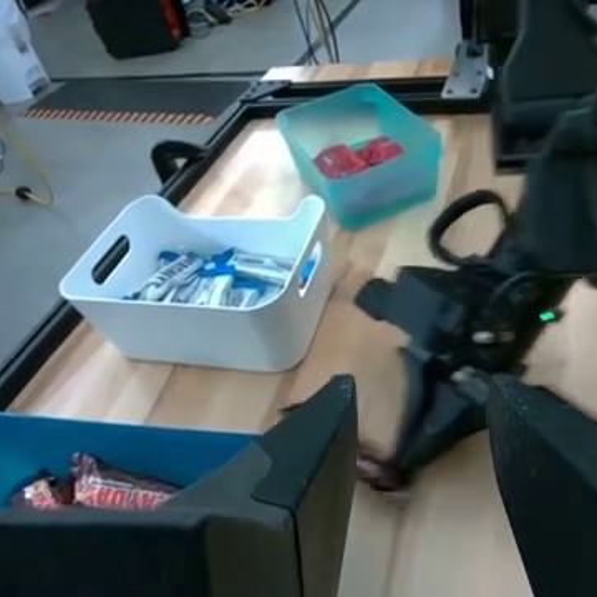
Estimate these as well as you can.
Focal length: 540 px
Input: How long is the white handled bin at pixel column 254, row 339, measured along its longest visible side?
Output: 22 cm
Input: Range to the dark brown-red candy bar at pixel column 113, row 490?
Output: 34 cm
Input: Can you tell how far the white handled bin at pixel column 254, row 339 is from the camera?
Output: 39 cm
Input: What is the Euclidean distance between the dark brown-red candy bar at pixel column 113, row 490 and the white handled bin at pixel column 254, row 339?
Output: 13 cm
